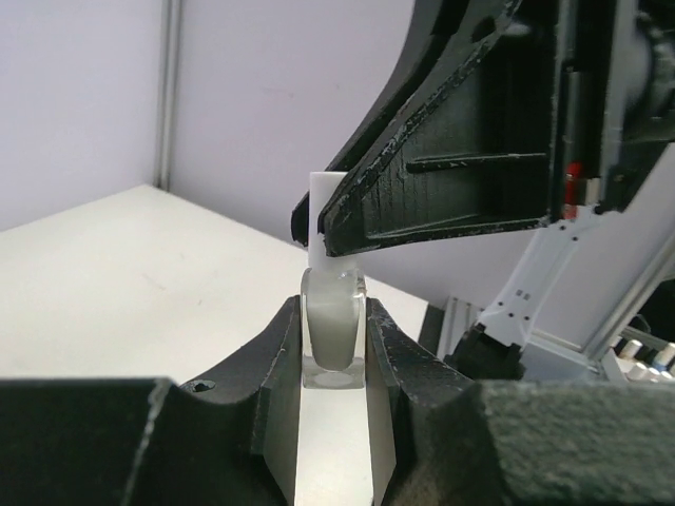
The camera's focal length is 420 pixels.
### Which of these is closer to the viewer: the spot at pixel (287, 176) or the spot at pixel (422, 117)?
the spot at pixel (422, 117)

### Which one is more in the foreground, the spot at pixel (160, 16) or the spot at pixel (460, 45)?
the spot at pixel (460, 45)

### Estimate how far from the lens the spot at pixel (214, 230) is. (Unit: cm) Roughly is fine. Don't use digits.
eighty-six centimetres

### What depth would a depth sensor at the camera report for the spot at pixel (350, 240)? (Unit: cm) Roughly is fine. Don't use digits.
thirteen centimetres

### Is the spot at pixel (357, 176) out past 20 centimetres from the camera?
no

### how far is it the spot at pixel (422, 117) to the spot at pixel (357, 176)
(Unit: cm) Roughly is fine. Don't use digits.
three centimetres

